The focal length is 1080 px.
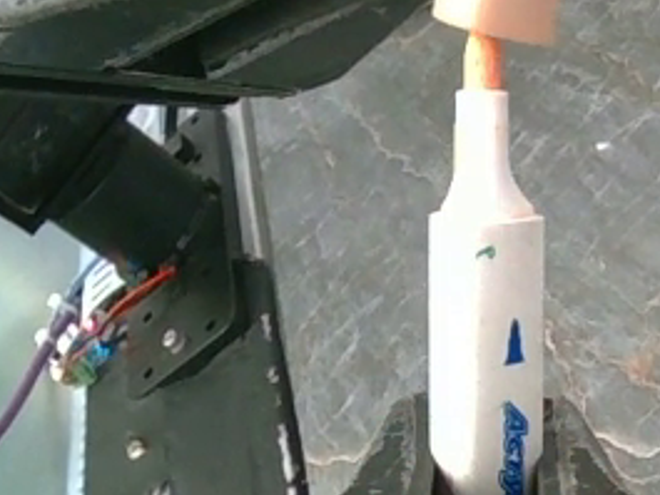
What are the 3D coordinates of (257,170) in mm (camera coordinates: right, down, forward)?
(-35, -40, 583)

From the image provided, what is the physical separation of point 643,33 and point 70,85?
0.30 m

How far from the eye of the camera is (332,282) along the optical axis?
476mm

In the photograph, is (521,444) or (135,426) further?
(135,426)

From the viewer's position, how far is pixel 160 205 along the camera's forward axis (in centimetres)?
54.4

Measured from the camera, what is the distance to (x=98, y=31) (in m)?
0.14

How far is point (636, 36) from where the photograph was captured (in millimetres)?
428

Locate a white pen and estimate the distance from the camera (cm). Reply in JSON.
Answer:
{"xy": [486, 297], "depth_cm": 11.1}

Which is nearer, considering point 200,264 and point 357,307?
point 357,307

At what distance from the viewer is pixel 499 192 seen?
0.11 meters

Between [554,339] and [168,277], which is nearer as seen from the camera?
[554,339]

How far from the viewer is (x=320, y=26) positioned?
0.484ft

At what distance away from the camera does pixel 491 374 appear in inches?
4.40

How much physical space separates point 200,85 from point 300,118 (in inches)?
16.28

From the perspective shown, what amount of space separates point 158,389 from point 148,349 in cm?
2.4

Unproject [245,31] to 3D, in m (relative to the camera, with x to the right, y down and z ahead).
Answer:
(-0.011, -0.029, 0.152)

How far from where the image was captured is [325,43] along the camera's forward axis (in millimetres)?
154

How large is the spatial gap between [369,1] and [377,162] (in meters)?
0.37
